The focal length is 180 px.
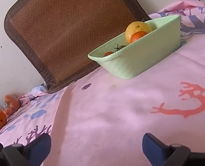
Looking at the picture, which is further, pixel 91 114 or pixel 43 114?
pixel 43 114

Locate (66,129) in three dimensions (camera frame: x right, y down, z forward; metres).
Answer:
(-0.055, 0.071, 0.272)

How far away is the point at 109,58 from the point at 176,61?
0.105 metres

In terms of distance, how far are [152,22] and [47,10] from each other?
1.059ft

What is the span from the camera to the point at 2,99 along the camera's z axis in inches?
25.85

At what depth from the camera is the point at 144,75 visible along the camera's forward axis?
0.964 feet

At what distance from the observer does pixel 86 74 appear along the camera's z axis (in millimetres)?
514

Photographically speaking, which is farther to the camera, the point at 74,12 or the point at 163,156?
the point at 74,12

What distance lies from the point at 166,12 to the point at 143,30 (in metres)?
0.199

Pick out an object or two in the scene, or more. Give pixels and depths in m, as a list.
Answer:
- pale green basket (132, 63): 0.296 m
- yellow fruit (137, 29): 0.389 m
- brown woven cushion (72, 18): 0.540 m

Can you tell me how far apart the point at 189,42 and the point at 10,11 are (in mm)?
538

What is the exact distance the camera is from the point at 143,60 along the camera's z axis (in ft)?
0.981

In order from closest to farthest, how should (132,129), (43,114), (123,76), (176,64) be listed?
(132,129), (176,64), (123,76), (43,114)

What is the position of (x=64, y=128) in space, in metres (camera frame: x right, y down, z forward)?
(-0.058, 0.070, 0.279)

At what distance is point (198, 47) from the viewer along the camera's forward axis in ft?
0.896

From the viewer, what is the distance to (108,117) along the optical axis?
0.793ft

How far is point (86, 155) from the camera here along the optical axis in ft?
0.648

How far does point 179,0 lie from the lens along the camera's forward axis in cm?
53.5
